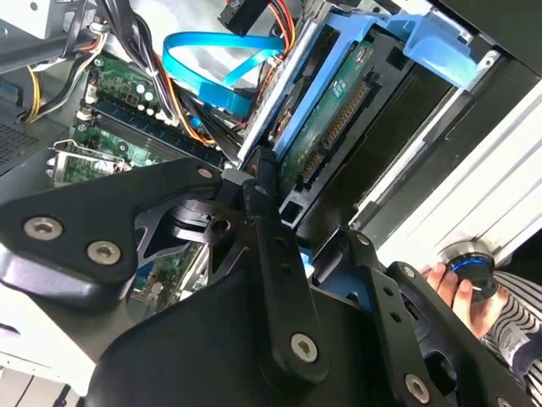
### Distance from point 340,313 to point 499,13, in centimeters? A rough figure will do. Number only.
15

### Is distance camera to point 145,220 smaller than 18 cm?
Yes.

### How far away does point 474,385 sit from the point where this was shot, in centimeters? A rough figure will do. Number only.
8

